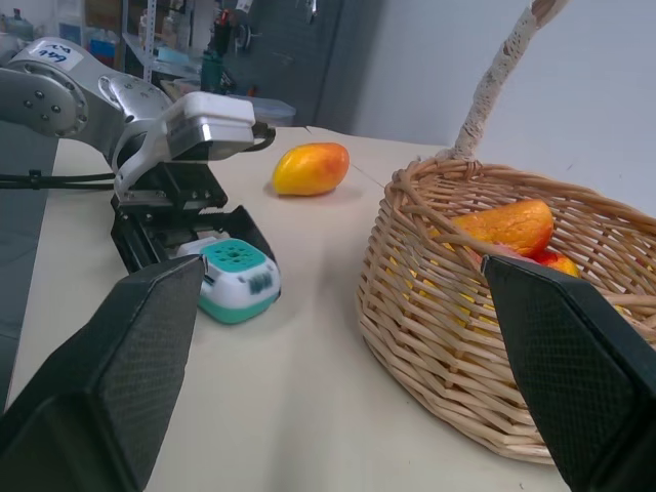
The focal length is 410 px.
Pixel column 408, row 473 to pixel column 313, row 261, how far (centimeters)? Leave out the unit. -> 18.6
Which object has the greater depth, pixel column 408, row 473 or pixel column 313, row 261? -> pixel column 313, row 261
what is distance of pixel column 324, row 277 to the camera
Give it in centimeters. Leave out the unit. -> 32.4
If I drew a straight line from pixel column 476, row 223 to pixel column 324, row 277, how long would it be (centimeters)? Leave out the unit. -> 12.5
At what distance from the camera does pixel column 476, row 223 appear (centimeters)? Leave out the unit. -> 31.3
